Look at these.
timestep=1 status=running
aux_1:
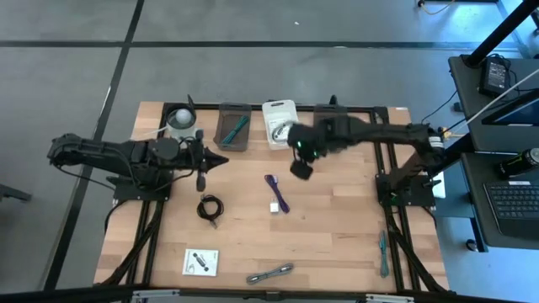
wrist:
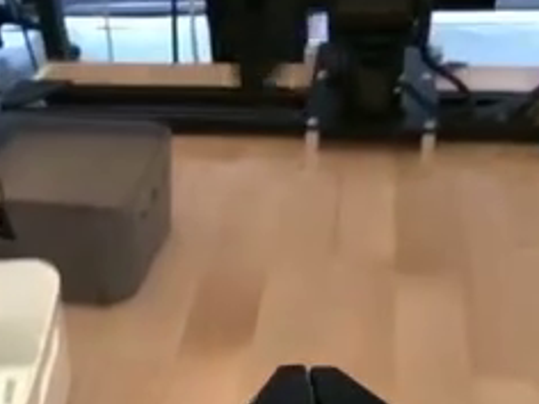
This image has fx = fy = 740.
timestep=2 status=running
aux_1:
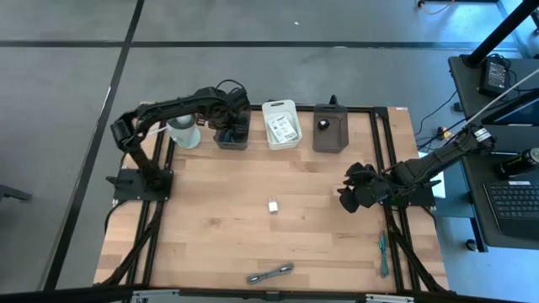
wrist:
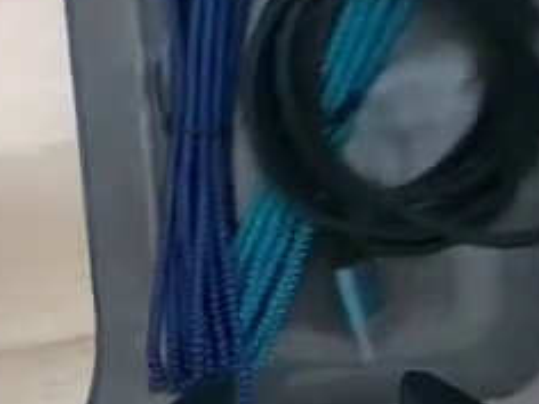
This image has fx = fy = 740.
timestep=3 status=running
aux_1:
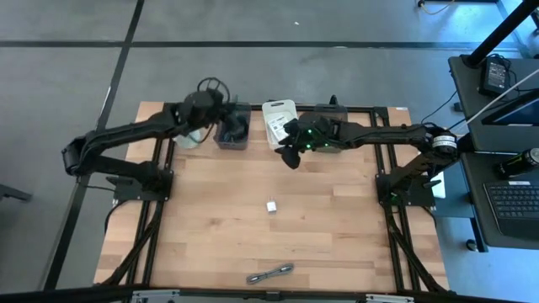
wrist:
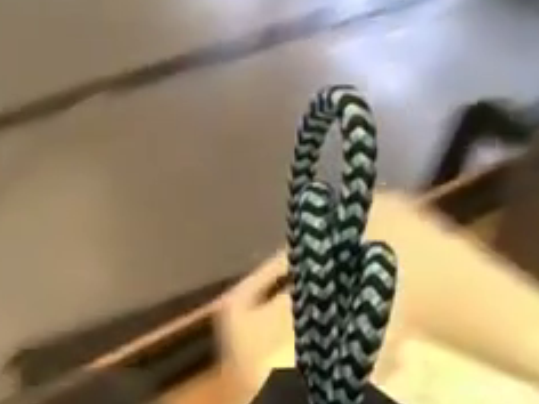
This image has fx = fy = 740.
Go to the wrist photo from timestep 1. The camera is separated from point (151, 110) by 0.76 m.
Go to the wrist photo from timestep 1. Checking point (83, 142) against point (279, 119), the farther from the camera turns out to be point (279, 119).
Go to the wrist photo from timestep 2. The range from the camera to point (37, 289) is 0.23 m.
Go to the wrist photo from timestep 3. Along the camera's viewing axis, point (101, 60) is 2.15 m out.
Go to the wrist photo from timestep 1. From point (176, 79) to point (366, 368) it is 0.48 m.
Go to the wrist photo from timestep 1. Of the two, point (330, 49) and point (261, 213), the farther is point (330, 49).
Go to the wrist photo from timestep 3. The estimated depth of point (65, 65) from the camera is 2.11 m.
